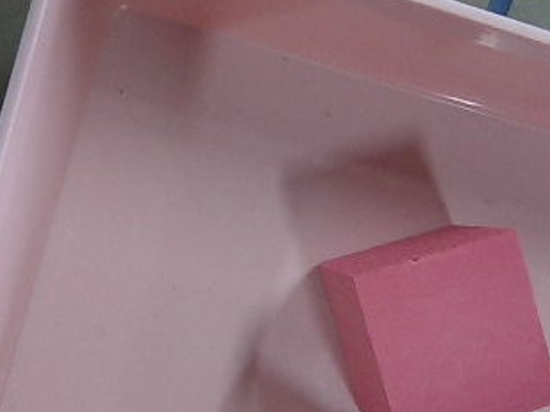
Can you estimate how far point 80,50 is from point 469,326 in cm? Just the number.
17.1
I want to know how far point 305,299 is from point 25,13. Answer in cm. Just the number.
16.2
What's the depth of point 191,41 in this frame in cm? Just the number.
33.3
